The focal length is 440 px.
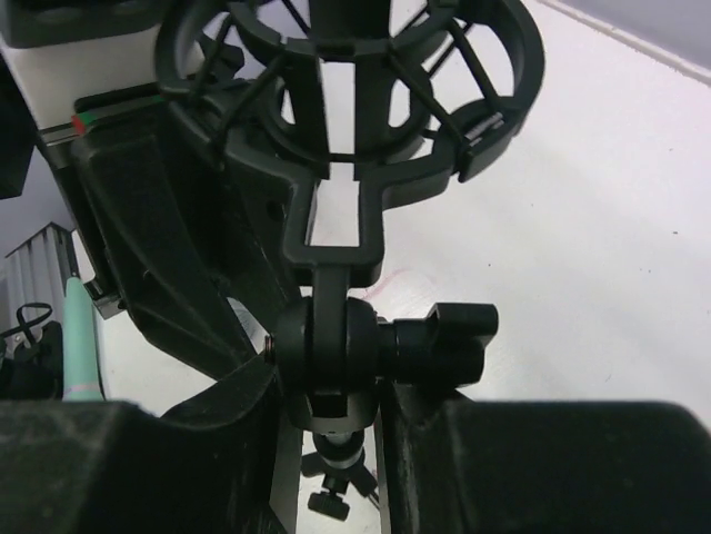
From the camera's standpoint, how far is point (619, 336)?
0.348m

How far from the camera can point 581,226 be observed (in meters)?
0.398

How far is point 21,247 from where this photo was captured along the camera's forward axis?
2.264 ft

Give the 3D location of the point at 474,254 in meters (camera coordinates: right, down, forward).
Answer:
(0.113, -0.015, 0.422)

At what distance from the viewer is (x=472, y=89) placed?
0.515m

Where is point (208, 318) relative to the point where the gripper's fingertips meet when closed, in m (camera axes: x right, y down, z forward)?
(-0.049, -0.002, 0.011)

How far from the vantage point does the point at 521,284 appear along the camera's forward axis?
0.394 metres

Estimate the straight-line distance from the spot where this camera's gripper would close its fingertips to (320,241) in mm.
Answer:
348

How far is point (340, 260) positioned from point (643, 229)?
386 millimetres

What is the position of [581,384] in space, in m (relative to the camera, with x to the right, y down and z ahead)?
(0.177, 0.091, 0.343)

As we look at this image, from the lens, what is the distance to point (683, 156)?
39.5 cm

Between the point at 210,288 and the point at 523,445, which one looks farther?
the point at 210,288

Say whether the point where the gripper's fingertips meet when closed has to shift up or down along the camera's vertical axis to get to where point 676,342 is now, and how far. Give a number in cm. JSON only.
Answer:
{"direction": "down", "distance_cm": 3.7}

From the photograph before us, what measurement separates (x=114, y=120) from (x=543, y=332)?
34.7 centimetres

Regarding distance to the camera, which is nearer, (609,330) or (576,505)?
(576,505)

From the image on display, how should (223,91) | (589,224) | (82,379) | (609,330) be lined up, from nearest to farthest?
1. (223,91)
2. (609,330)
3. (589,224)
4. (82,379)

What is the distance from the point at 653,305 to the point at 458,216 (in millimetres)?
187

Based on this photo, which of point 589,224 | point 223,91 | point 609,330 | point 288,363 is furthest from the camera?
point 589,224

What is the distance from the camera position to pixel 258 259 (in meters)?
0.172

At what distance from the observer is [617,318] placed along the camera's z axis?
355mm

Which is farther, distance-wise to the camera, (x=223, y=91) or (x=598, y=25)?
(x=598, y=25)

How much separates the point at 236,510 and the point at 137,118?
11.7 centimetres

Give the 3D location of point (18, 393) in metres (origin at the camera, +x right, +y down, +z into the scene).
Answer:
(-0.377, 0.137, 0.478)

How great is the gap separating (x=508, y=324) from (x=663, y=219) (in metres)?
0.163

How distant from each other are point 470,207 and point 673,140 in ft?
0.639

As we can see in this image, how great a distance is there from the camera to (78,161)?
13.0cm

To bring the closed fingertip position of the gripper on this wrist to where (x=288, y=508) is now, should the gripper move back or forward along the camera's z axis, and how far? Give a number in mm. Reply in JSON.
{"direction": "back", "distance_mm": 47}
